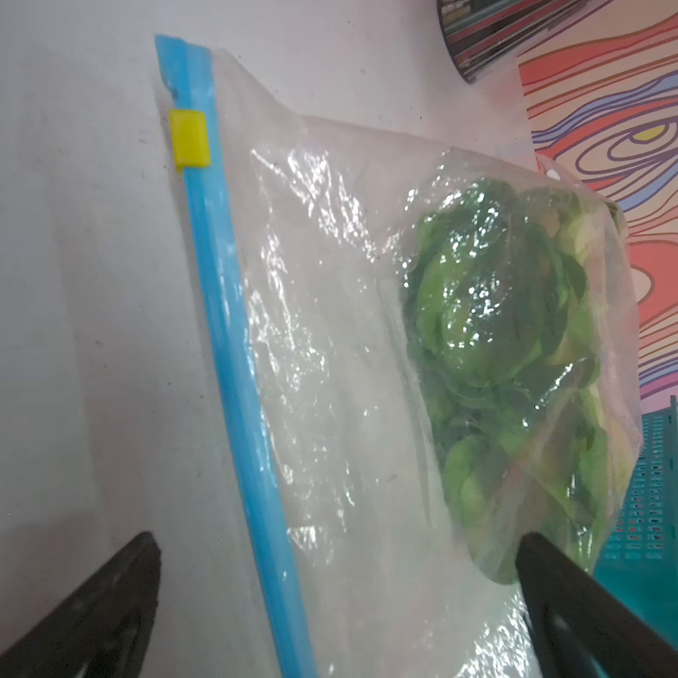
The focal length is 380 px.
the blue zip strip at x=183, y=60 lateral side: Left.
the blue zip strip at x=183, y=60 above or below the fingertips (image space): Above.
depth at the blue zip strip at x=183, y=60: 10.2 centimeters.
